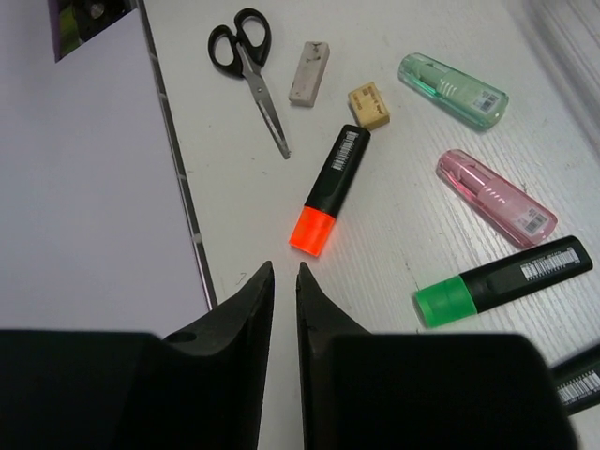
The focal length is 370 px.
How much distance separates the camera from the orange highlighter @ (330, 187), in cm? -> Roughly 27.9 cm.
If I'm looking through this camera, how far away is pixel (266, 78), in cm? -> Roughly 33.4 cm.
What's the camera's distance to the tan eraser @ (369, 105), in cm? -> Roughly 28.3 cm.
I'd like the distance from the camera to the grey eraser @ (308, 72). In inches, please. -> Roughly 12.1 in.
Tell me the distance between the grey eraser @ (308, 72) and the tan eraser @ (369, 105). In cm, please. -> Roughly 6.4 cm.
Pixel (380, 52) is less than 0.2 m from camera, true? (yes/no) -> No.
